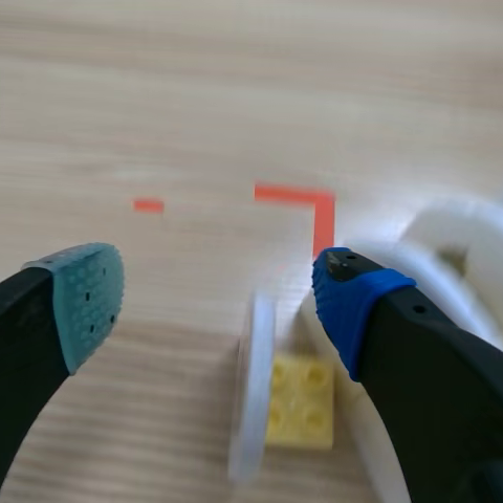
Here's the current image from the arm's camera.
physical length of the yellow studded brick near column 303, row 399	4 centimeters
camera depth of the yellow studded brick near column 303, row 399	17 centimeters
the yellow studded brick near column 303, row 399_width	3 centimeters
